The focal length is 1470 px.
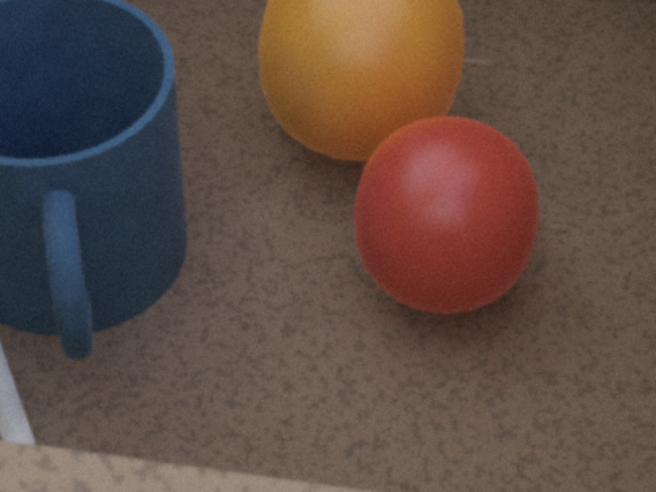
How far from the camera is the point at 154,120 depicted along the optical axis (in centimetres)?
44.8

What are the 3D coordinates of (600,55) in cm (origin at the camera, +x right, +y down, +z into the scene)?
(10.8, -7.6, 59.3)

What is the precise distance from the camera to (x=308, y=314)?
50.3cm

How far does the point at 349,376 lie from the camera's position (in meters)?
0.487

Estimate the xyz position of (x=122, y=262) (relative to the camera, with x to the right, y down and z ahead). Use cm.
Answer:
(-6.7, 0.6, 47.7)

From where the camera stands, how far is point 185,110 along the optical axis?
0.567m

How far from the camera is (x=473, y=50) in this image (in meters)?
0.593

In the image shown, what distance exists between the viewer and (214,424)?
0.473 meters

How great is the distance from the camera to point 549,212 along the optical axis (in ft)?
1.762

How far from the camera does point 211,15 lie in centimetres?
60.5

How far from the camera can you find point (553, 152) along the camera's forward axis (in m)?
0.557
